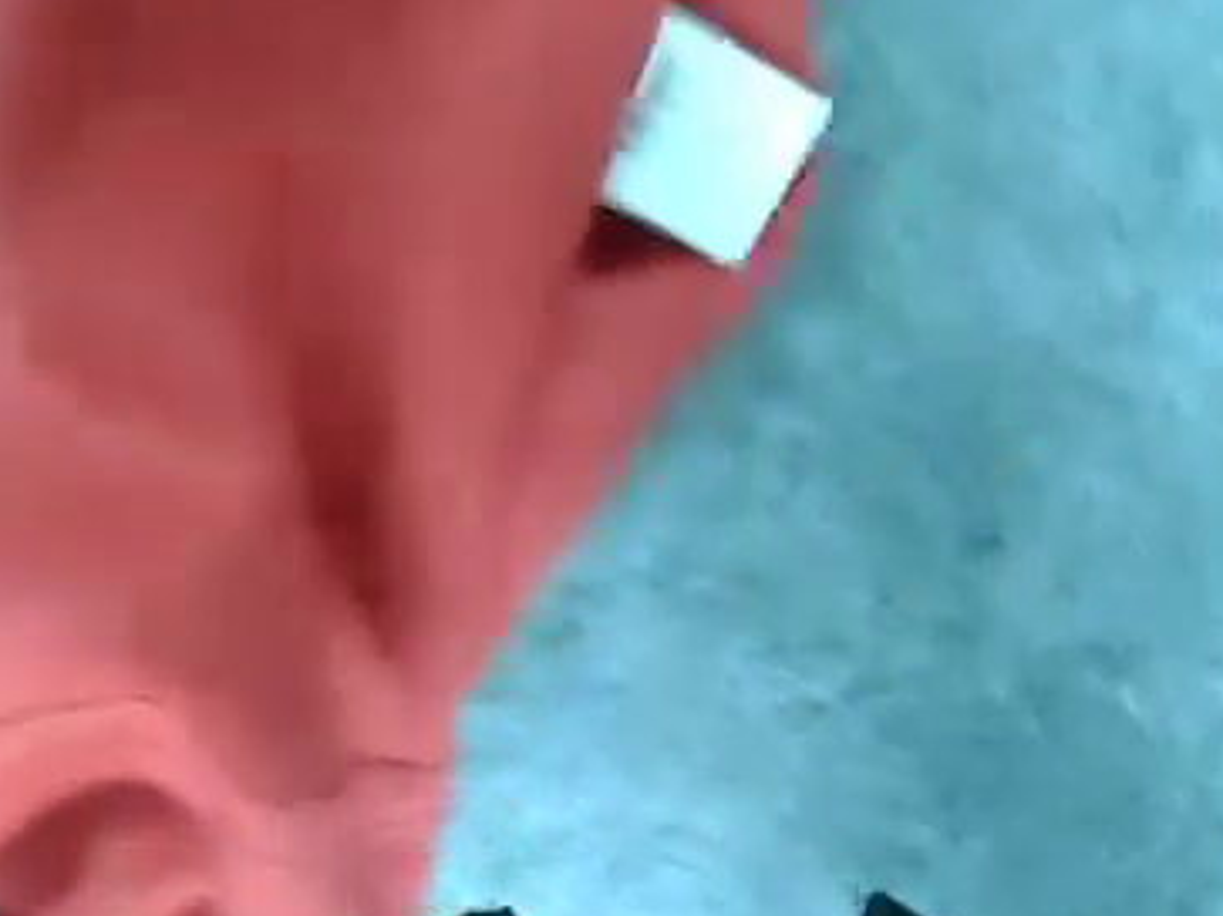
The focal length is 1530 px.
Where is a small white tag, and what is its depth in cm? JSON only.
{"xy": [719, 143], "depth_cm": 12.6}
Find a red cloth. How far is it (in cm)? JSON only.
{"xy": [102, 345], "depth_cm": 13.1}
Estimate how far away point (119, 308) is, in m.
0.13
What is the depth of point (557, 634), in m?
0.16
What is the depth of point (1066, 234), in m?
0.14
